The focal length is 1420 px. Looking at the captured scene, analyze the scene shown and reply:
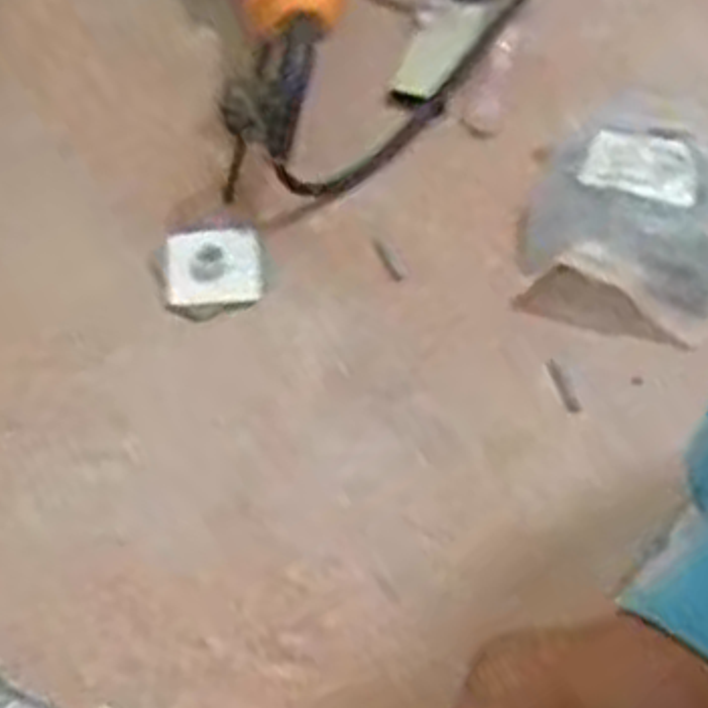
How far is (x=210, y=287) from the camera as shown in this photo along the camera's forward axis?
0.603 metres

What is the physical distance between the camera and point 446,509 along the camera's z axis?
56.1cm

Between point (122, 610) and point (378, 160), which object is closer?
point (122, 610)

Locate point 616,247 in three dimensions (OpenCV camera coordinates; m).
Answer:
(0.109, -0.044, 0.591)

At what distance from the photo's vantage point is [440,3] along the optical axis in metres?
0.674

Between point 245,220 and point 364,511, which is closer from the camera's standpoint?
point 364,511

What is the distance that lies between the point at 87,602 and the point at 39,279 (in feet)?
0.508

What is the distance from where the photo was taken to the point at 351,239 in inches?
24.45

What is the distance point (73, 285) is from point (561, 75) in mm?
246

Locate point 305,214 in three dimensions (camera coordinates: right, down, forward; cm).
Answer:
(-2.1, -6.1, 62.3)

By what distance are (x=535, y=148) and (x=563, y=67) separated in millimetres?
48

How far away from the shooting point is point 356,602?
53.8 centimetres

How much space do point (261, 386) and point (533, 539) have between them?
12.6 cm

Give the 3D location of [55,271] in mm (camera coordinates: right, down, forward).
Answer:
(-130, -36, 619)

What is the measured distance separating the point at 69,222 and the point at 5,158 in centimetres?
4.8

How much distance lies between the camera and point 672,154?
0.605 metres

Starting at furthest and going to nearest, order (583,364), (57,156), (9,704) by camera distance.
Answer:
(57,156) → (583,364) → (9,704)

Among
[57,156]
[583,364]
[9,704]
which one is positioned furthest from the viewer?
[57,156]

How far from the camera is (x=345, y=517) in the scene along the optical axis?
0.551 meters

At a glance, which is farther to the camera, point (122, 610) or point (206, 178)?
point (206, 178)

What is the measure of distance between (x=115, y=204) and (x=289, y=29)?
116mm

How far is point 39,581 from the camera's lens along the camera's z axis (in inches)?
21.19

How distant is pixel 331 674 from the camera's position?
52.5cm
